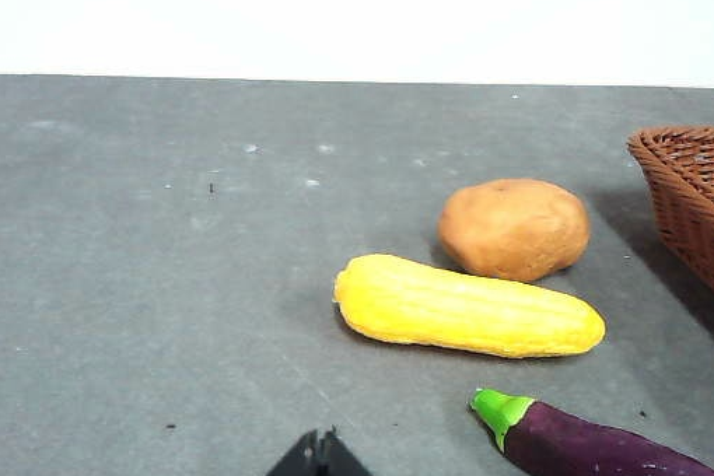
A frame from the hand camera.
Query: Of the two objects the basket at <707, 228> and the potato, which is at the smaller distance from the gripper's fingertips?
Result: the potato
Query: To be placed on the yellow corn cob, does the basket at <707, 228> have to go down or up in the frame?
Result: down
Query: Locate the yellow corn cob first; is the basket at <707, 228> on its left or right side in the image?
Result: right
